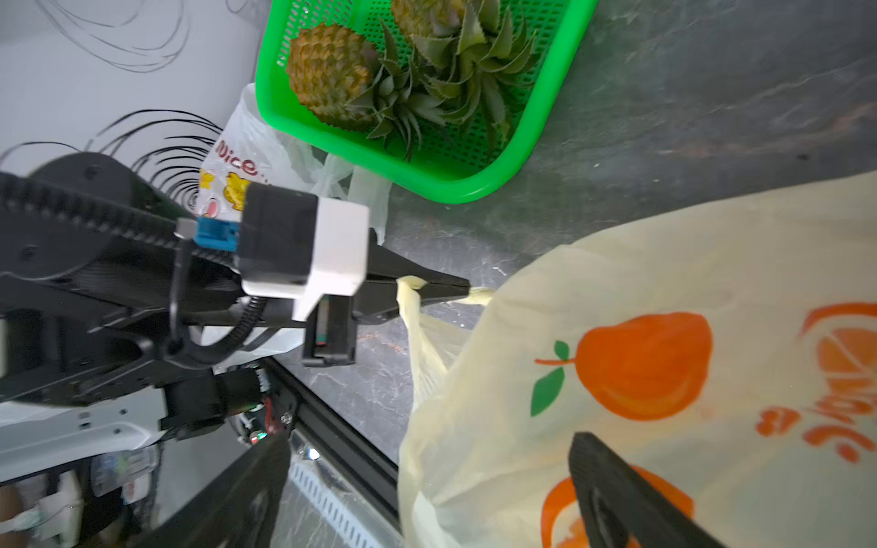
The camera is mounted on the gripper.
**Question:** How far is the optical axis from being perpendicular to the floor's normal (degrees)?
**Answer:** 60°

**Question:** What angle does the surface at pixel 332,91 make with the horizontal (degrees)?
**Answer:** 30°

